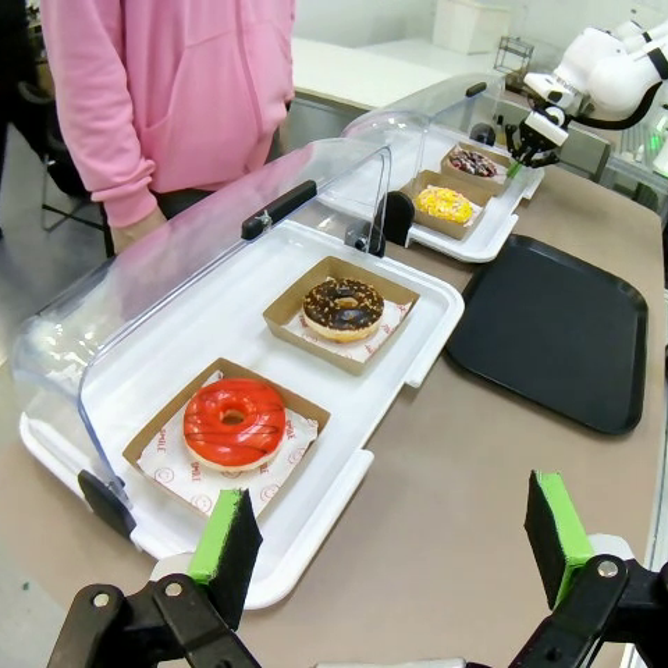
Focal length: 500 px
After exchanging the two side halves of this picture, would the right half contain the black tray at column 553, row 327? no
Which way should the black tray at column 553, row 327 slide to get closer to the centre of the photo, right or left? left
